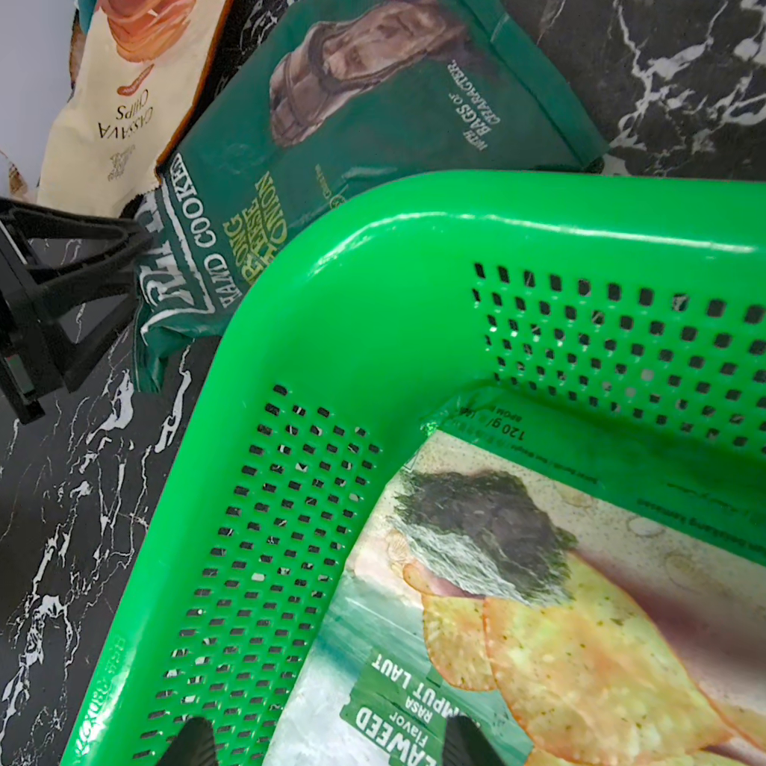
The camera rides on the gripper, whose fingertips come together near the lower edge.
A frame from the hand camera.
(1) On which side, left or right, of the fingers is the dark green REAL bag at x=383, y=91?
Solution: Right.
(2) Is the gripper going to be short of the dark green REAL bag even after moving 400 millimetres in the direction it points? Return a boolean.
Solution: False
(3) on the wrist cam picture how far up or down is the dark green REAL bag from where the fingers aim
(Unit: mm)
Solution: 128 millimetres up.
